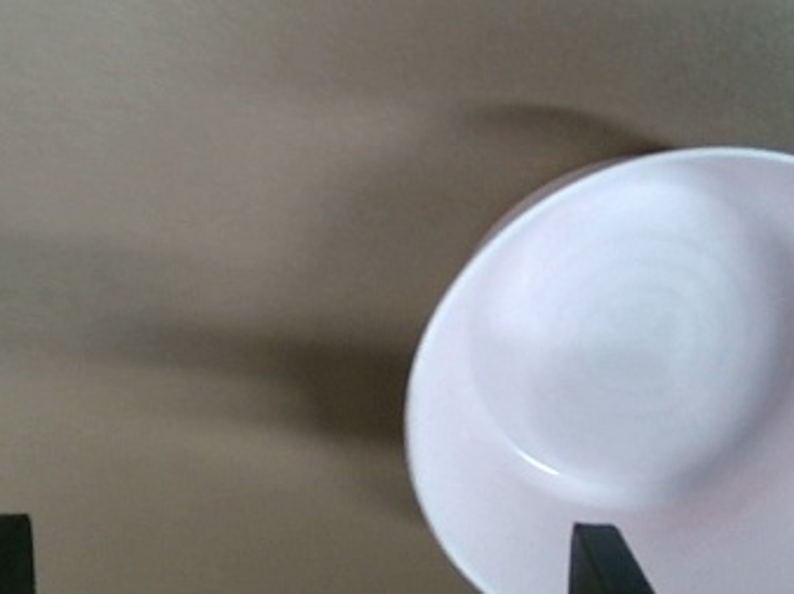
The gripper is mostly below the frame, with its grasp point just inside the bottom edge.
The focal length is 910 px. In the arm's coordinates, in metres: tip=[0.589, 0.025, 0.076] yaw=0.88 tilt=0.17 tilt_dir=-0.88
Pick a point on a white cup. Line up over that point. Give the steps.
White cup: at (710, 351)
Spot straight below the gripper: (330, 387)
Error right in the image: about 0.099 m
Error up in the image: about 0.010 m
Image right, in the arm's axes = (cos(yaw), sin(yaw)) = (cos(0.88), sin(0.88)) = (0.637, 0.771)
Image up, in the arm's axes = (-sin(yaw), cos(yaw)) = (-0.771, 0.637)
Move = error right * image right + error up * image up = 0.099 * (0.637, 0.771) + 0.010 * (-0.771, 0.637) = (0.055, 0.083) m
Goal = tip + move = (0.589, 0.025) + (0.055, 0.083) = (0.644, 0.108) m
Distance to move = sqrt(0.055^2 + 0.083^2) = 0.100 m
Lined up to begin with (within 0.02 m)? 0.100 >= 0.02, so no
